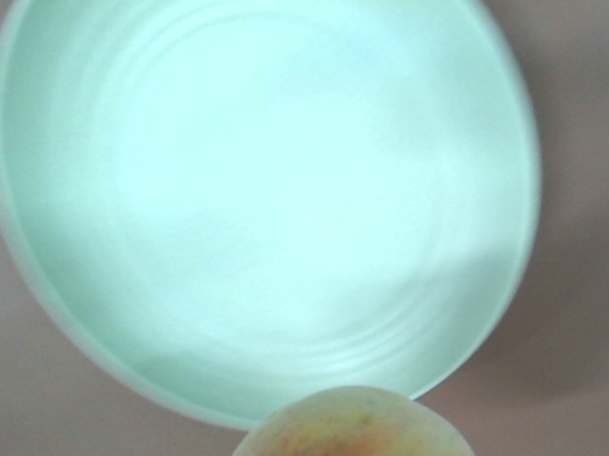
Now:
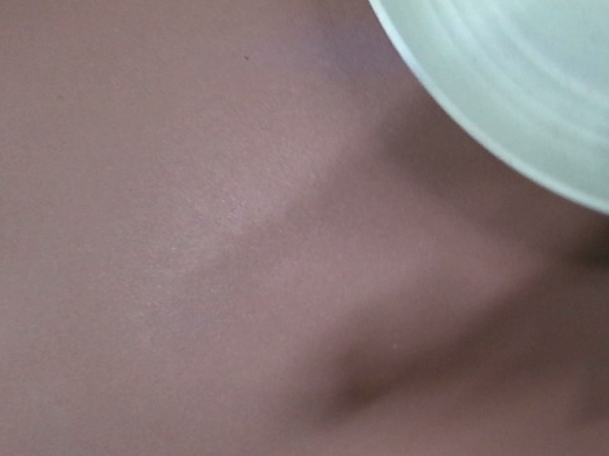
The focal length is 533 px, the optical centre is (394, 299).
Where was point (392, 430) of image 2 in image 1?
[58, 447]
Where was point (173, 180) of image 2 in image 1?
out of view
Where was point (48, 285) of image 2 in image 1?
out of view
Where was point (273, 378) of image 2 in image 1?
out of view
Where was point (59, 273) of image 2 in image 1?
out of view
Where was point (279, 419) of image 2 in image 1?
out of view
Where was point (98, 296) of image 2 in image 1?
out of view
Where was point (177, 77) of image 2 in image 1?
out of view
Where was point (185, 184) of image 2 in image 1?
out of view
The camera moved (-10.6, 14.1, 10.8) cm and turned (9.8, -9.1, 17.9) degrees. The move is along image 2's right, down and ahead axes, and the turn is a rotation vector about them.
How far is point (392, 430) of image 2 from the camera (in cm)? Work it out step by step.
Match in image 1: (58, 447)
Lens distortion: small
Without the rotation = (58, 447) rotated by (-9.8, 9.1, -17.9) degrees = (218, 620)
Parallax in y = 620 - 430 = 190 px
Pixels from centre = 620 - 299 = 321 px
Depth = (focal length * move down - pixels from centre * move ahead) / parallax = (533 * 14.1 - 321 * 10.8) / 190 = (7515.3 - 3466.8) / 190 = 4048.5 / 190 = 21.3 cm
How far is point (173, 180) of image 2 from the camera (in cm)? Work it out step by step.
Match in image 1: out of view, so can't triangulate
Estimated depth ~ 19.1 cm
